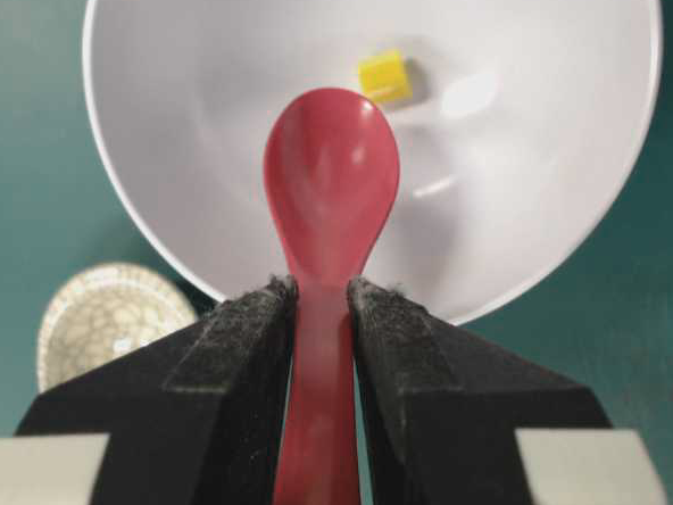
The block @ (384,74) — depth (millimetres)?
234 millimeters
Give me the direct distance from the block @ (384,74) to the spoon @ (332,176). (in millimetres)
62 millimeters
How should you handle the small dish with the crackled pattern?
Gently, without knocking it
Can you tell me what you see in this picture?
A gripper holds a red spoon over a large white bowl containing a small yellow block, with a small crackle-patterned dish beside it on a green surface.
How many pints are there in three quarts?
There are six pints in three quarts.
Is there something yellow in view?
Yes, there is
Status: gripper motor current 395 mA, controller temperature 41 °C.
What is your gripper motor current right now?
395 mA
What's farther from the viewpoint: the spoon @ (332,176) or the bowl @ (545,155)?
The bowl
